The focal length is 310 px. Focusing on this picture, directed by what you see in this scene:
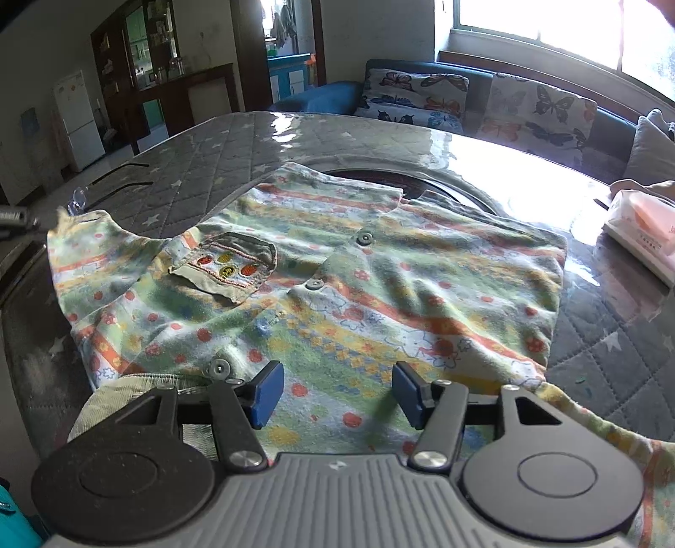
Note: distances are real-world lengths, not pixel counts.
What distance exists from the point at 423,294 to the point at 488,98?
1.775 metres

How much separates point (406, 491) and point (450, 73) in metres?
2.019

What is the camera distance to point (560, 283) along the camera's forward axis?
0.208 metres

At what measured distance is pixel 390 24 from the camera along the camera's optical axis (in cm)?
146.5

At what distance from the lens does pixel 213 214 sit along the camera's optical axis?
0.330m

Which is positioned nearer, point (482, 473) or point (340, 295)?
point (482, 473)

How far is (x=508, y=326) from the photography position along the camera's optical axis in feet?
0.628

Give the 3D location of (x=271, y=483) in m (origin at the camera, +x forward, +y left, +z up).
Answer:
(0.048, 0.012, -0.035)

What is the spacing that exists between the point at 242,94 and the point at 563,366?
10.036 feet

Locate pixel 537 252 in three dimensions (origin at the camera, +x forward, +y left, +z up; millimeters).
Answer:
(245, -183, 36)

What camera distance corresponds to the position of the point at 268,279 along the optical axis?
0.248 metres

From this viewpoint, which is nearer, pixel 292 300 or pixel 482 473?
pixel 482 473

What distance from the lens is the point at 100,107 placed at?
10.435 feet

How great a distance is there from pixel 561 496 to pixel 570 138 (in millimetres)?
1881

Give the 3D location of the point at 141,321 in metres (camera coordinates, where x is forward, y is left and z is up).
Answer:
(0.214, 0.155, -0.023)

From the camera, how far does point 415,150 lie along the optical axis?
0.436 meters

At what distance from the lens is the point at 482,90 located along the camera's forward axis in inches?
54.26

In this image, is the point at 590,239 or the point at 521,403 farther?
the point at 590,239

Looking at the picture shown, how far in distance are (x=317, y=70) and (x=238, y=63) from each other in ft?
2.777

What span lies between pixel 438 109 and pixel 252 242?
5.573 feet

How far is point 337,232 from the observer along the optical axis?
0.288m

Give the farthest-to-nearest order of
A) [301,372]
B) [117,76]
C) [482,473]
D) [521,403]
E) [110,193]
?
[117,76], [110,193], [301,372], [521,403], [482,473]

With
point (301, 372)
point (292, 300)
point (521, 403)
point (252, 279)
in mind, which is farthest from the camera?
point (252, 279)
